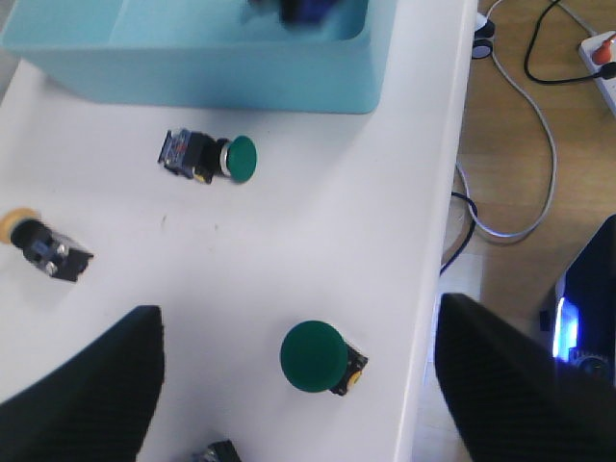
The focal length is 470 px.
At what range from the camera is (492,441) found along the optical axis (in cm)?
8.4

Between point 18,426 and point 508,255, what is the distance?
1.073 metres

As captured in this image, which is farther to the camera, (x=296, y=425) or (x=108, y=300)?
(x=108, y=300)

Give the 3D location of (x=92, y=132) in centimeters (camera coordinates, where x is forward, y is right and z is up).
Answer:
(47.1, -21.4, 7.6)

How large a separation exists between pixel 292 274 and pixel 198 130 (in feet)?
0.544

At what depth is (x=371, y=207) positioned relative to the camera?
35.6cm

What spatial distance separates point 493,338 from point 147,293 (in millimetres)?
351

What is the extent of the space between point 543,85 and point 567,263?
425mm

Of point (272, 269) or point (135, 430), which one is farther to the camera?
point (272, 269)

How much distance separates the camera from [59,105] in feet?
1.632

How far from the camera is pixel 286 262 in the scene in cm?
36.3

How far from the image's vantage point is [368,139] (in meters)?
0.374

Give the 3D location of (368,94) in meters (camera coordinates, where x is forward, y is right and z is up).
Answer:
(0.352, 0.044, 0.085)

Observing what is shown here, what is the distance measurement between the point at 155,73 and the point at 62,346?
0.239 metres

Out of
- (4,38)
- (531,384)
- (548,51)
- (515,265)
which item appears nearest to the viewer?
(531,384)

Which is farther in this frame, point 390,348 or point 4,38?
point 4,38

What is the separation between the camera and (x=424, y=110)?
36.7cm

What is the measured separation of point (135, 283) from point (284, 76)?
8.32 inches

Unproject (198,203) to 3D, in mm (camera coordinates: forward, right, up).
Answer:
(405, -94, 5)

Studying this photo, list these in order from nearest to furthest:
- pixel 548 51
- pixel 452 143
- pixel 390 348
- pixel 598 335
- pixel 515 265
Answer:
pixel 390 348, pixel 452 143, pixel 598 335, pixel 515 265, pixel 548 51

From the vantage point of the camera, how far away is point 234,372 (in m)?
0.348

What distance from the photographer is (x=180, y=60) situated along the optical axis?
34.7cm

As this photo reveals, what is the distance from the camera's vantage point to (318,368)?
0.840ft
